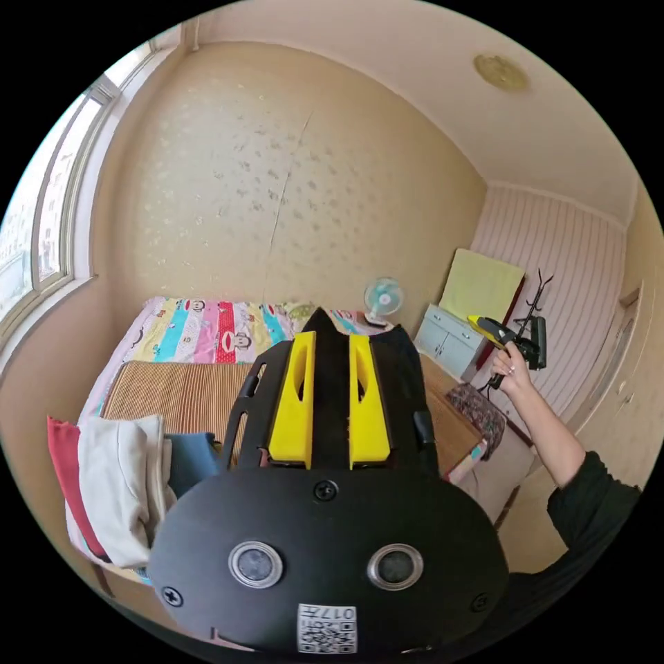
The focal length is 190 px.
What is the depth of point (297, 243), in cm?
149.2
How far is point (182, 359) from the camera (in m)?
0.714
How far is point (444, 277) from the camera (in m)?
2.399
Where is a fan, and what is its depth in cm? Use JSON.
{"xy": [384, 296], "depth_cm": 172.4}
